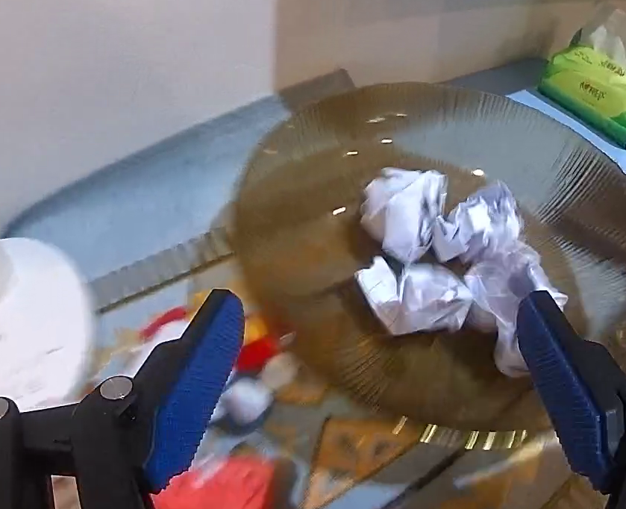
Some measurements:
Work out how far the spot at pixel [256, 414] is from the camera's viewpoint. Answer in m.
About 0.213 m

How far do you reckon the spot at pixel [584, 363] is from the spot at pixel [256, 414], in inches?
About 6.5 in

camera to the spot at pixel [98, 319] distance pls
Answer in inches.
About 10.8 in

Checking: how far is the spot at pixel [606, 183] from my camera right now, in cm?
About 27.7 cm

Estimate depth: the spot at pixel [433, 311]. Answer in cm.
About 23.7 cm

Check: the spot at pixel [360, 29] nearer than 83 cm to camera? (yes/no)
Yes

